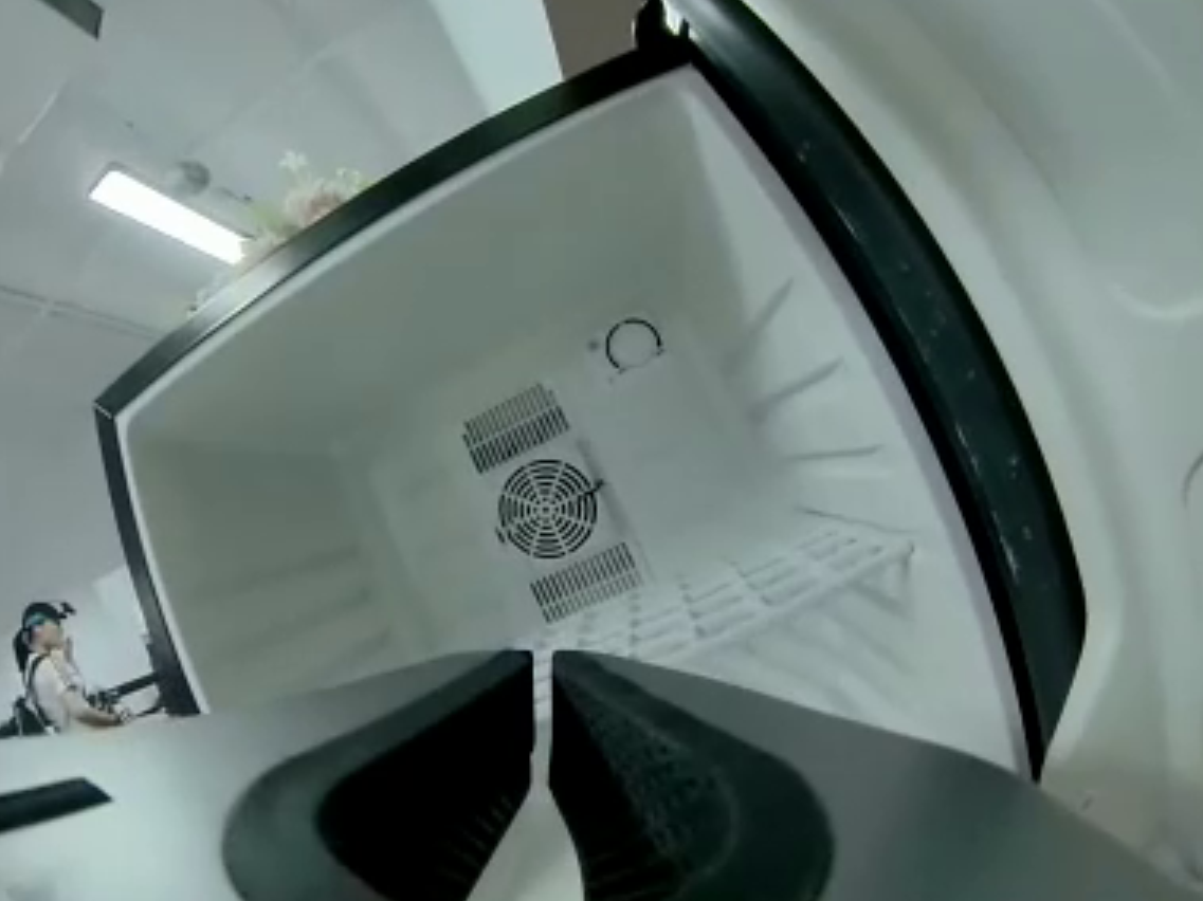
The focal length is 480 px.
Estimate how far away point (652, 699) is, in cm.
8.0
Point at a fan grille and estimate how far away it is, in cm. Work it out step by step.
Pixel: (550, 499)
Edge pixels: (547, 458), (547, 556)
Span in the image = 556 - 458 = 98 px
Actual span ~ 8.1 cm
Depth = focal length * actual span / span in the image = 480 * 8.1 / 98 = 39.7 cm
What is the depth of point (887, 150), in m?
0.101
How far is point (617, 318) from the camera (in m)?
0.387
